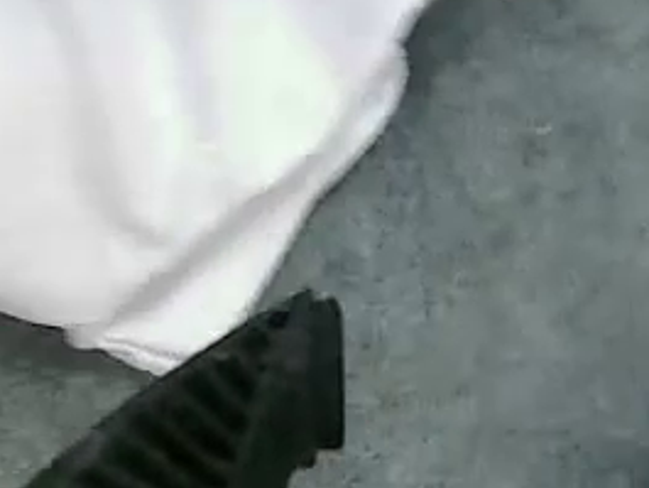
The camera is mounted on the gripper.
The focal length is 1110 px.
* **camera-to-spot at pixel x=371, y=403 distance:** 0.299 m
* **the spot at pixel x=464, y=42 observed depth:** 0.283 m
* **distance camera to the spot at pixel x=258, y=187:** 0.263 m
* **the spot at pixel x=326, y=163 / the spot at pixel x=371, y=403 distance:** 0.068 m
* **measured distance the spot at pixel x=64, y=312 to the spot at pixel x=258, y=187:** 0.052 m
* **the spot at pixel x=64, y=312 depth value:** 0.260 m
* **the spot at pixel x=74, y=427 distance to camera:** 0.291 m
